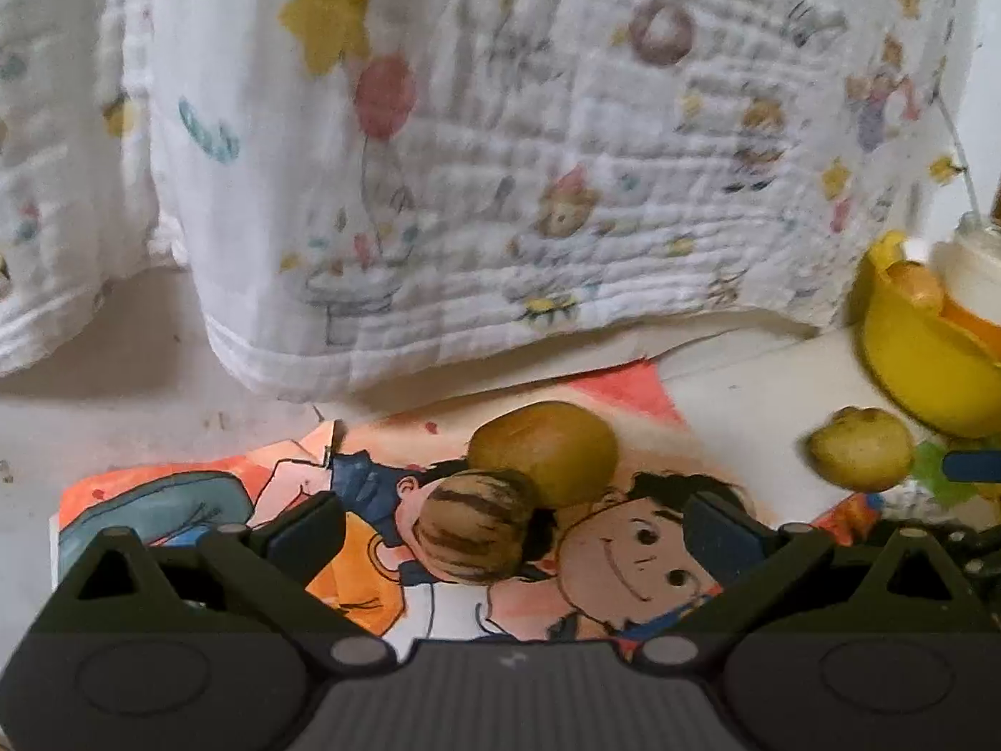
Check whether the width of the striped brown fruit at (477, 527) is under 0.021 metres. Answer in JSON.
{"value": false}

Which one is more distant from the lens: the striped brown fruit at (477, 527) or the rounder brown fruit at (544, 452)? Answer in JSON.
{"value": "rounder brown fruit"}

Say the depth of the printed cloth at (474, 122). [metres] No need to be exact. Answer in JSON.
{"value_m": 0.17}

